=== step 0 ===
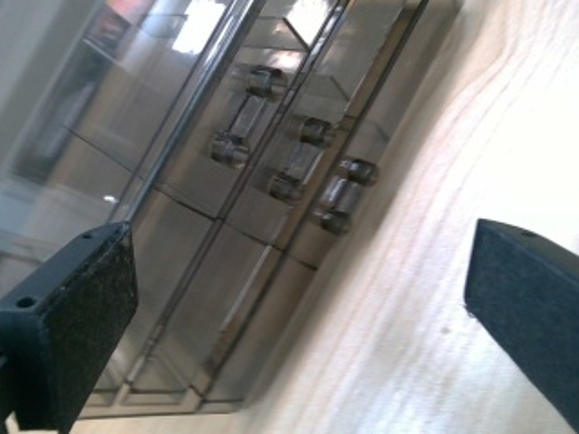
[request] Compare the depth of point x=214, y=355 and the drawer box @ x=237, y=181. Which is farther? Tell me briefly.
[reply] Point x=214, y=355 is further.
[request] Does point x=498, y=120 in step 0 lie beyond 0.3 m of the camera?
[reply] No.
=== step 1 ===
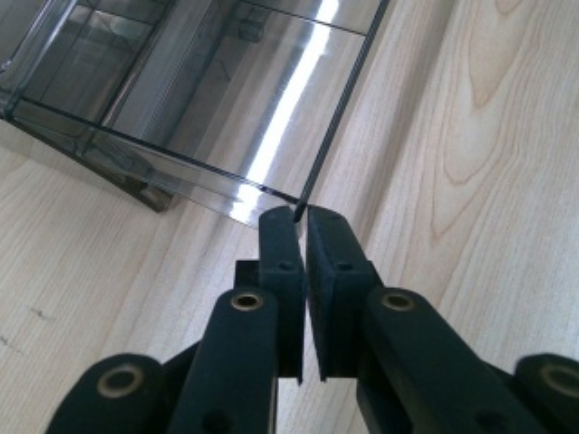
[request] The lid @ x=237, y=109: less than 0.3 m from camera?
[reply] Yes.
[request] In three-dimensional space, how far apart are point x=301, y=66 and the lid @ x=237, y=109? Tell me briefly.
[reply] It comes to 0.042 m.
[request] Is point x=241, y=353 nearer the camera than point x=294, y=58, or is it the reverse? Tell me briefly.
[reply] Point x=241, y=353 is nearer.
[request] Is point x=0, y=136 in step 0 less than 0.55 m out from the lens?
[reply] No.
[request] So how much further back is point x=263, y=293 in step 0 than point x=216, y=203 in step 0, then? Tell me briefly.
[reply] Close to 0.033 m.
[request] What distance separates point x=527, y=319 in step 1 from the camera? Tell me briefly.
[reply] Close to 0.176 m.
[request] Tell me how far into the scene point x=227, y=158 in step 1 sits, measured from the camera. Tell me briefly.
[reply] 0.207 m.
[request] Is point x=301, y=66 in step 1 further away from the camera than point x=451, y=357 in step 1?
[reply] Yes.
